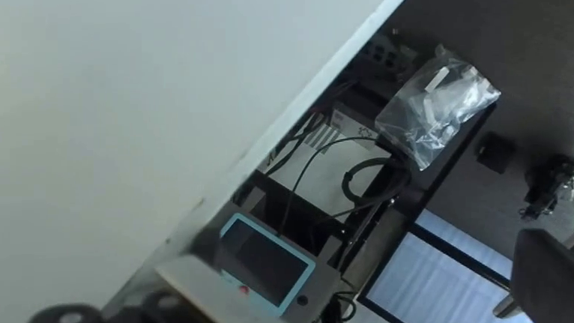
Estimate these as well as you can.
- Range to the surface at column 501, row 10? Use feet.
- about 6.4 feet
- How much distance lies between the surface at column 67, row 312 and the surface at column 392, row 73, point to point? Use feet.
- about 7.6 feet
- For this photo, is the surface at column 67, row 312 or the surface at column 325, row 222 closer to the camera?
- the surface at column 67, row 312
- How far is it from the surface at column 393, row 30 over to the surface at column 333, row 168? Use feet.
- about 2.0 feet
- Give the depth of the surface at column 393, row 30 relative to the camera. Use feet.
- about 7.4 feet
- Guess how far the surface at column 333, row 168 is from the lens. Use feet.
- about 7.0 feet
